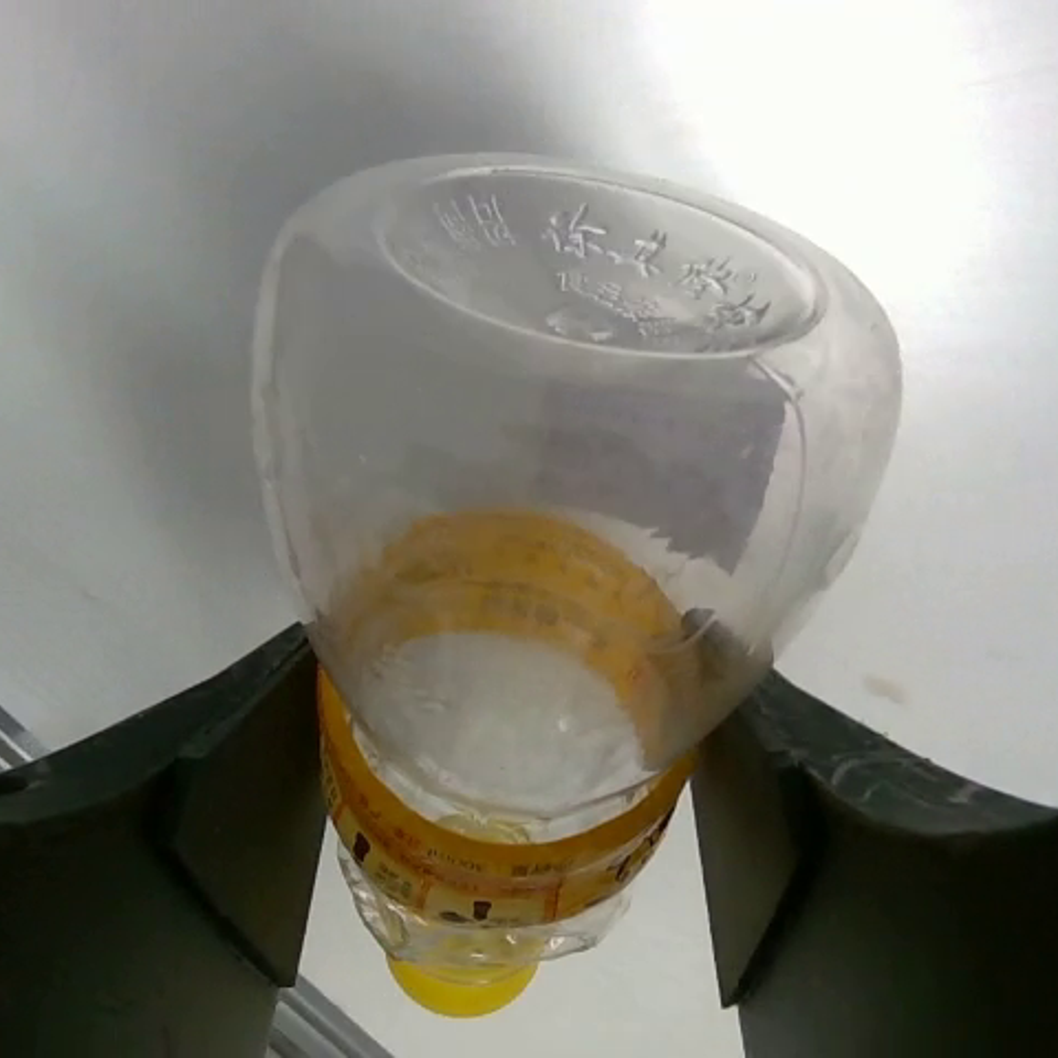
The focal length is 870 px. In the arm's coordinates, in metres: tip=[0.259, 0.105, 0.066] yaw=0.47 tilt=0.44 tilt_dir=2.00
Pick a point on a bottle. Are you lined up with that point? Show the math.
Bottle: pixel (578, 408)
Spot straight below the gripper: (514, 634)
Offset right in the picture ≈ 0.013 m
Offset up in the picture ≈ 0.024 m
Picture right, in the arm's axes = (cos(yaw), sin(yaw)) = (cos(0.47), sin(0.47)) = (0.892, 0.453)
Picture up, in the arm's axes = (-sin(yaw), cos(yaw)) = (-0.453, 0.892)
Move = offset right × picture right + offset up × picture up = 0.013 × (0.892, 0.453) + 0.024 × (-0.453, 0.892) = (0.001, 0.027) m
New position = tip + move = (0.259, 0.105) + (0.001, 0.027) = (0.260, 0.132) m
Length of the move = √(0.001² + 0.027²) = 0.027 m
Lined up (within 0.02 m)? 0.027 ≥ 0.02, so no
